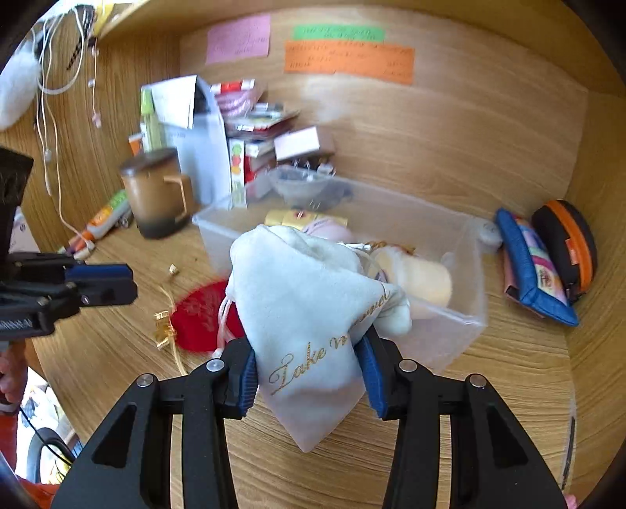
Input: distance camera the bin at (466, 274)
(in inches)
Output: 8 inches
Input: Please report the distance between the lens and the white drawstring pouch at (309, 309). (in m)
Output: 0.09 metres
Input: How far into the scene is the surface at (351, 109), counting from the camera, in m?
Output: 0.33 metres
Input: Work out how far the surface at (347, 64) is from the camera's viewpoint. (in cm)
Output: 28 centimetres
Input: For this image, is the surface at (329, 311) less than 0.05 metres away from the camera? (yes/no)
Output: no
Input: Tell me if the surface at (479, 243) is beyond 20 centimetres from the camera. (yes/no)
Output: yes
